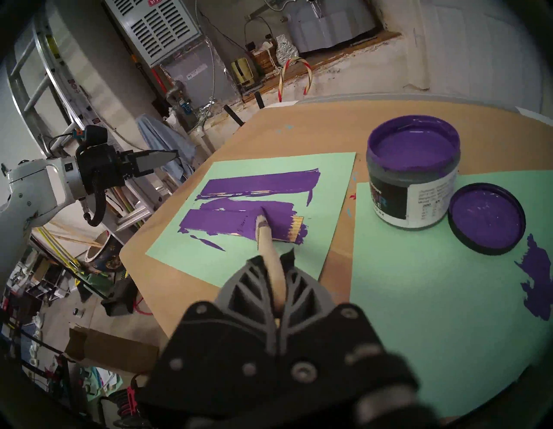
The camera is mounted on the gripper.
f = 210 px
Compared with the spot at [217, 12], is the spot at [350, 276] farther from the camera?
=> No.
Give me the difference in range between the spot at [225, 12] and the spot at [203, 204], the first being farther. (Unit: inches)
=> 42.0
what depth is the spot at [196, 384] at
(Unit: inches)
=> 1.8
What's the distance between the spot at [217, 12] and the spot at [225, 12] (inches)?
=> 2.4
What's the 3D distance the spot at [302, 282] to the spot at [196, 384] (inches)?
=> 2.6
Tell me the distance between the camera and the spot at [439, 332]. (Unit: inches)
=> 4.9
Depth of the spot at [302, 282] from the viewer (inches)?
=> 4.0
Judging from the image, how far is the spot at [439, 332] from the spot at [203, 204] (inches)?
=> 13.1
